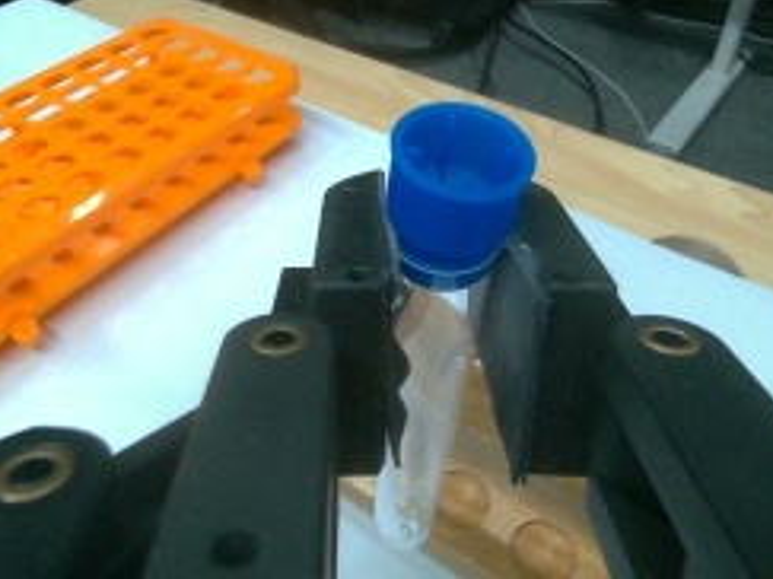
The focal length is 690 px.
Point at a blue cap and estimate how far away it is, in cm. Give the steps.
Position in the image: (462, 167)
Endpoints: (450, 286), (468, 106)
Apparent size = sqrt((468 - 450)**2 + (286 - 106)**2) = 181 px
Physical size ~ 2.3 cm
Depth = focal length * physical size / apparent size = 690 * 2.3 / 181 = 8.8 cm
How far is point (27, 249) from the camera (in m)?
0.282
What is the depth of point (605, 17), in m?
1.887
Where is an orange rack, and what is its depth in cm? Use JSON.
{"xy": [27, 189], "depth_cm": 31.2}
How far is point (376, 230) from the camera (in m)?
0.085
